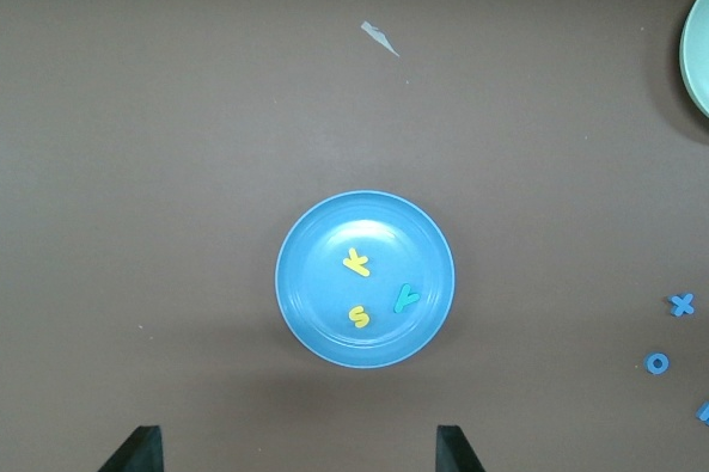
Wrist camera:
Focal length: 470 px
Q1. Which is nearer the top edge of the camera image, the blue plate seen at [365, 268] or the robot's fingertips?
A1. The blue plate seen at [365, 268]

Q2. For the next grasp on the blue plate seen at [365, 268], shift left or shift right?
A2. Right

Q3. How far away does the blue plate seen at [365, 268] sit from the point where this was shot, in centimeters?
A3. 52.8cm

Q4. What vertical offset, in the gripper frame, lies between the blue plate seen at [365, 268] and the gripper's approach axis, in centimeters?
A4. Up: 2.2cm

